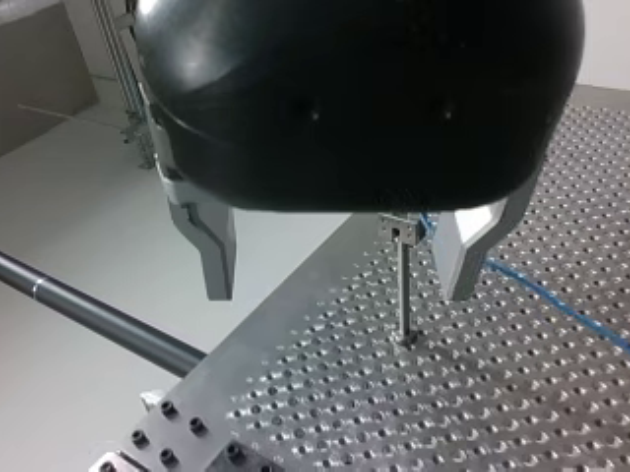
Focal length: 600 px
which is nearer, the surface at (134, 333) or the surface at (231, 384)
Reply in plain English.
Of the surface at (134, 333) and the surface at (231, 384), the lower depth value goes to the surface at (231, 384).
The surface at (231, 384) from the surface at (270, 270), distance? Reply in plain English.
Going straight from the surface at (231, 384) to the surface at (270, 270) covers 1.21 m.
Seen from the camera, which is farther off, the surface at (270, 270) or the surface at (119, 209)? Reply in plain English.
Between the surface at (270, 270) and the surface at (119, 209), the object deeper in the scene is the surface at (119, 209).
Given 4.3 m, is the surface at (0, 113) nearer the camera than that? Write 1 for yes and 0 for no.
1
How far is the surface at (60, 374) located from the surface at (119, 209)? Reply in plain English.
The surface at (119, 209) lies at a distance from the surface at (60, 374) of about 0.72 m.
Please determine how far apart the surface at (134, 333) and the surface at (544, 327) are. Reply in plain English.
The surface at (134, 333) and the surface at (544, 327) sit about 0.36 m from each other.
